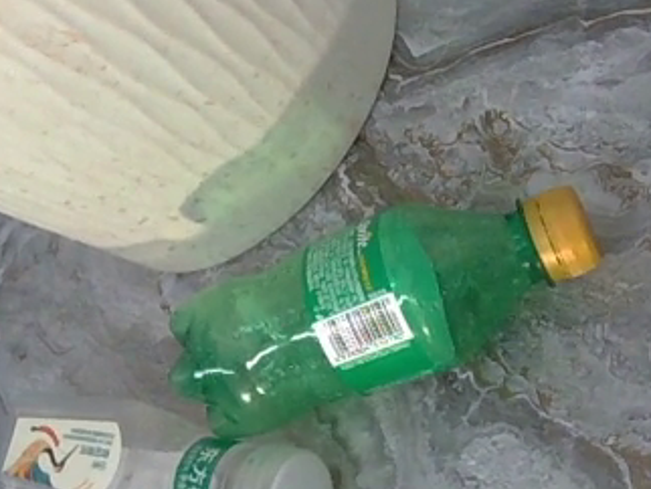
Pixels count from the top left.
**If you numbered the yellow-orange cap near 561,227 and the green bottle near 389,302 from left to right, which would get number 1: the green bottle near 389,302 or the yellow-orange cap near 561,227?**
The green bottle

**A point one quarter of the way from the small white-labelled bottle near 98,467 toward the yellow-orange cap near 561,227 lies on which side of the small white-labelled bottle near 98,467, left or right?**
Right

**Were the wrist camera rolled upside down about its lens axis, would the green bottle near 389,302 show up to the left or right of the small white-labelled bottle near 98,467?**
Left

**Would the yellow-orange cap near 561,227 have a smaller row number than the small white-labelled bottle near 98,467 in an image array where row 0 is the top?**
Yes

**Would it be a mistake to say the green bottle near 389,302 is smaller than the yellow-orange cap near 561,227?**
Yes

